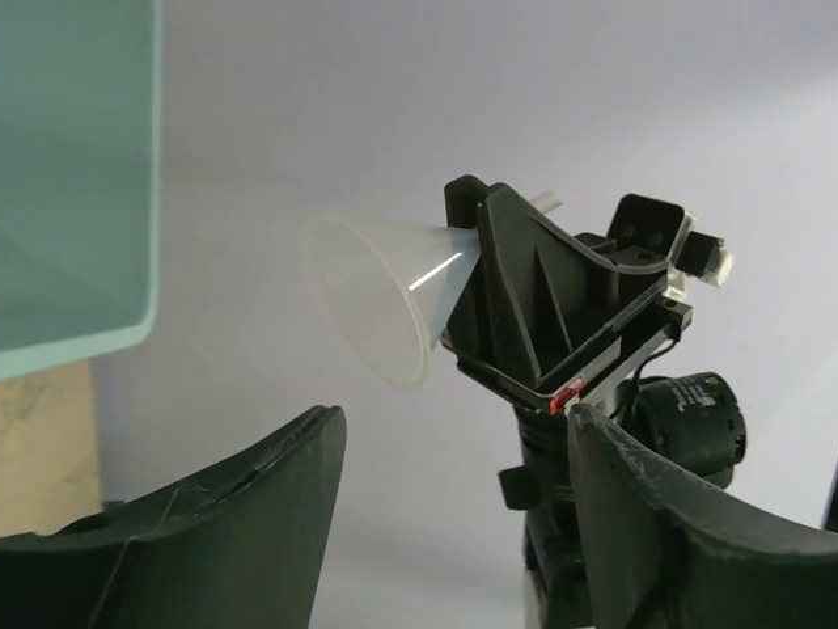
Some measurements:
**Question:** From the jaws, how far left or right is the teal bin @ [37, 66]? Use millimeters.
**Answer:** left 256 mm

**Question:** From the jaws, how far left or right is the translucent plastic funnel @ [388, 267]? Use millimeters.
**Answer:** left 24 mm

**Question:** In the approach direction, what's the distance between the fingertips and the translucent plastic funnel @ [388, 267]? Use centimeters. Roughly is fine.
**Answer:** around 6 cm

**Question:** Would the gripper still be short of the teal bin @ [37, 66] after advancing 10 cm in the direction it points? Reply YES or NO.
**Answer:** YES

